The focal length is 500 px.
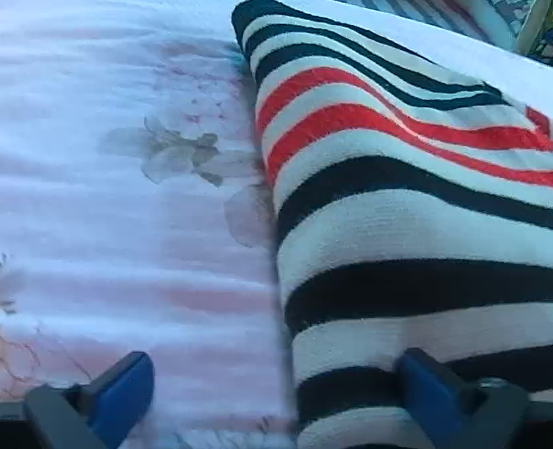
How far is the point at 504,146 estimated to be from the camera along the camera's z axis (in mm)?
240

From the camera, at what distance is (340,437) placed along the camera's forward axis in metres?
0.121

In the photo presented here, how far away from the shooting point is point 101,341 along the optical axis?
0.149 metres

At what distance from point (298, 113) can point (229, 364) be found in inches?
4.23

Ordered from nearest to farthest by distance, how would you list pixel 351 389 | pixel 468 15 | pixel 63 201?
pixel 351 389, pixel 63 201, pixel 468 15

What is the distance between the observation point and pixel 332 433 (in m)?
0.122

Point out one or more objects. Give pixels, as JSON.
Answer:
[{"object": "striped sweater", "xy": [424, 216]}]

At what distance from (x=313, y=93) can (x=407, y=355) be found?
123 mm

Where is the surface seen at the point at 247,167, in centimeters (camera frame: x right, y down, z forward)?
(-1.4, -2.7, 23.3)

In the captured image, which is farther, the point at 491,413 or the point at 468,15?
the point at 468,15

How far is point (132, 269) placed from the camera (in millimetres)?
174

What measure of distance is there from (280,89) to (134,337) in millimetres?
130

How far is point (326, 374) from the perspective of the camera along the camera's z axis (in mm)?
136

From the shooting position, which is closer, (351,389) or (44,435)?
(44,435)

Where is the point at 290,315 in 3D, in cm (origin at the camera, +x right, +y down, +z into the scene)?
(0.4, 2.9, 16.0)

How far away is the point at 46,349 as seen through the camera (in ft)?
0.463

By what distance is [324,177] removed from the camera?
0.176 m

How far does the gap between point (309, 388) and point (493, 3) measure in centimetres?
175.2
